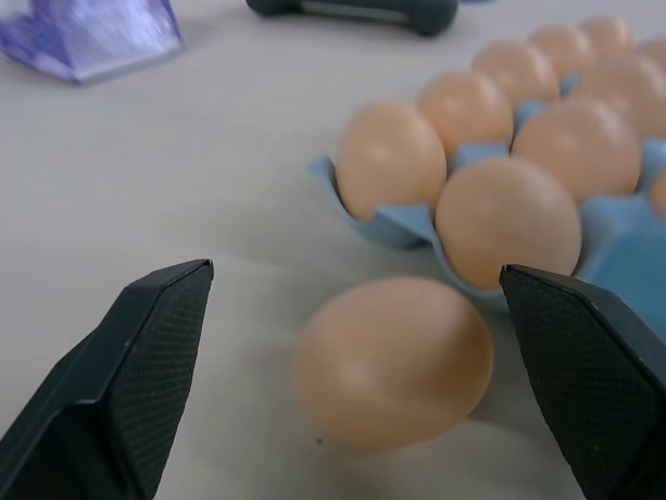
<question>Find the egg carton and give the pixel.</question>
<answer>column 617, row 241</answer>
